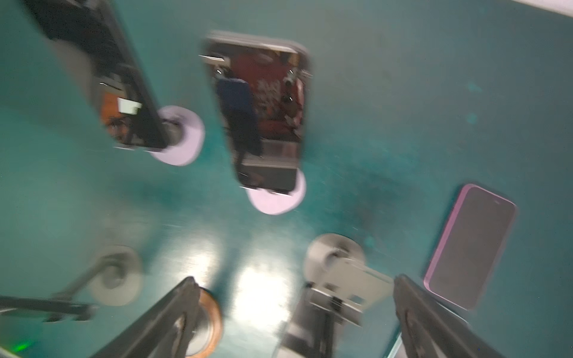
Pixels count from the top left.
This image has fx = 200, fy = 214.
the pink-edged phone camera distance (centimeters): 27.6
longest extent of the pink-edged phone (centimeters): 15.3
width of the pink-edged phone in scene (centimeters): 8.0
